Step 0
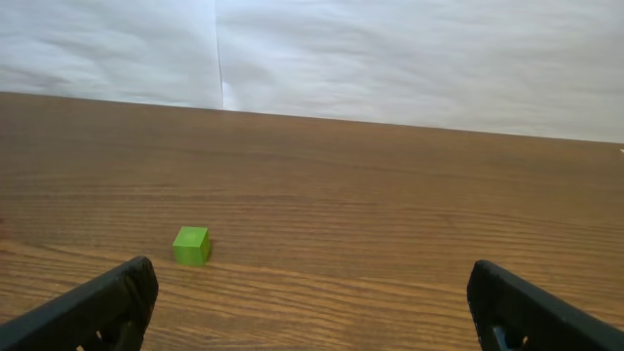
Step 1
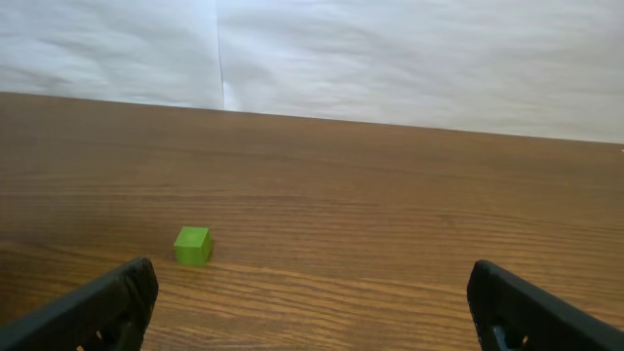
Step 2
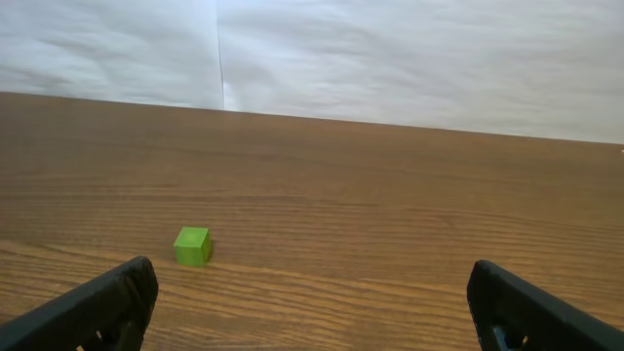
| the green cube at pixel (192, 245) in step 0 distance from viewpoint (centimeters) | 30.4 |
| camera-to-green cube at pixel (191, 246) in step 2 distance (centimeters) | 30.4 |
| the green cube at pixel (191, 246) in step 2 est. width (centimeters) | 3.3 |
